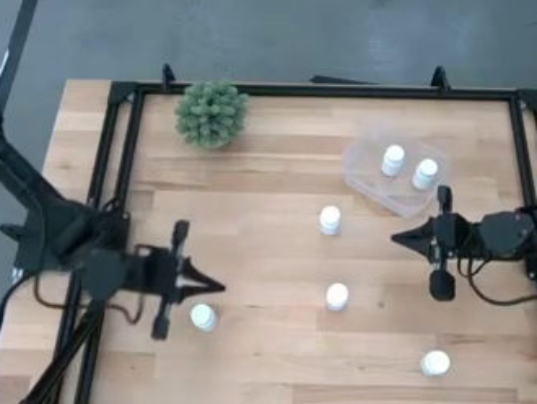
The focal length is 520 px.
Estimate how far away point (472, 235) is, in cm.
83.1
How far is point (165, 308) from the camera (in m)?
0.787
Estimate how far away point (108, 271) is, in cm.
68.7
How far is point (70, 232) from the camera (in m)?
0.747
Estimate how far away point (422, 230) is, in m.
0.873
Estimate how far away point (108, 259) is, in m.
0.688
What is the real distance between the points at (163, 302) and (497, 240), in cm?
50.4
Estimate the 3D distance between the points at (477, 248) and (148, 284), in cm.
50.1
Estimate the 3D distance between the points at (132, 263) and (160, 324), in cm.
10.0
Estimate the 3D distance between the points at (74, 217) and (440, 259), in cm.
56.5
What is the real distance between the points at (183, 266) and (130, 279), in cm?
7.9
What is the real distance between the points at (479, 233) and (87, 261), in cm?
58.1
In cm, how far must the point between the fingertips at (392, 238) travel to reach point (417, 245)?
4.9
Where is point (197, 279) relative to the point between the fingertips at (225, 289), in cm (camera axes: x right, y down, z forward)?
-3.9, -2.0, -2.3
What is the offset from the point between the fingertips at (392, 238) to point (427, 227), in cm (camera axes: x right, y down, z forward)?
5.2, -2.3, -3.5
